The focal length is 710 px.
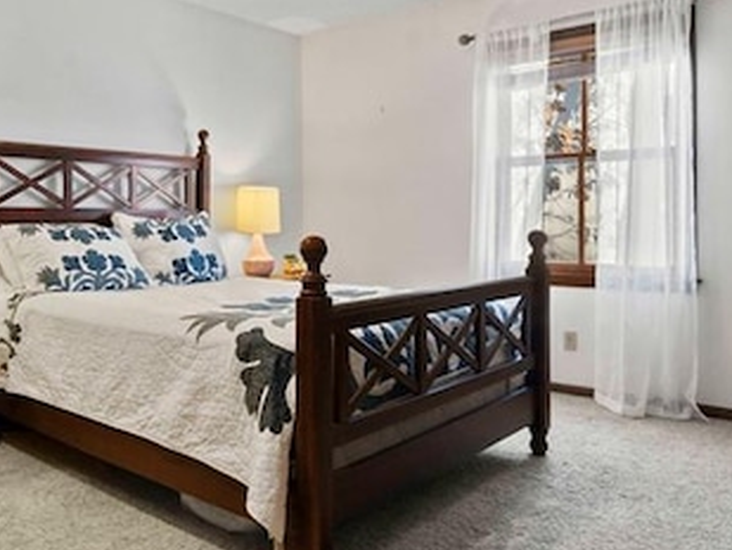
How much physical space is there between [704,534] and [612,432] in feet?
3.68

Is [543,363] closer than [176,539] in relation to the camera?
No

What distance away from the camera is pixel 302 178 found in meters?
5.48

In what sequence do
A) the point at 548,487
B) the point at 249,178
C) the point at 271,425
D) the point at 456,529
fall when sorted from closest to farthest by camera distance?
1. the point at 271,425
2. the point at 456,529
3. the point at 548,487
4. the point at 249,178

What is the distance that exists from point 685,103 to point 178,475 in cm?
314

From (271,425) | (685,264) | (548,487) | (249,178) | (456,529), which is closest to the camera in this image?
(271,425)

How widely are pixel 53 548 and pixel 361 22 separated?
4081 mm

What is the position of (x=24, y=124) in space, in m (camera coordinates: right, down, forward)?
(-1.82, -0.80, 3.51)

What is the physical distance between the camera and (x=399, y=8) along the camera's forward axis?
4.82m

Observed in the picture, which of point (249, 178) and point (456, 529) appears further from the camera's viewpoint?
point (249, 178)

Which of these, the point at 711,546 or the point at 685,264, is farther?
the point at 685,264

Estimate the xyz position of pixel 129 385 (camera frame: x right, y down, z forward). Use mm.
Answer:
(-846, 389, 2453)

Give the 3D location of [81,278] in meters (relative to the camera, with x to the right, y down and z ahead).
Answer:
(-1.36, 0.02, 3.22)

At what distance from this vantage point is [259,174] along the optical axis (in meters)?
5.09

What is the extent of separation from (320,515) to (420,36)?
12.0ft

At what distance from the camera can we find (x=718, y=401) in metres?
4.03

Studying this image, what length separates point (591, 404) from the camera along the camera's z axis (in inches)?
166

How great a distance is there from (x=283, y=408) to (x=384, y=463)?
0.44 metres

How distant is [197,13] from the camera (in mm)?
4533

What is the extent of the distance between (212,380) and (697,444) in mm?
2406

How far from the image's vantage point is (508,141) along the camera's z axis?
4.45 m

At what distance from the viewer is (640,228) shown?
159 inches

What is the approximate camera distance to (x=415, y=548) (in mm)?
2310
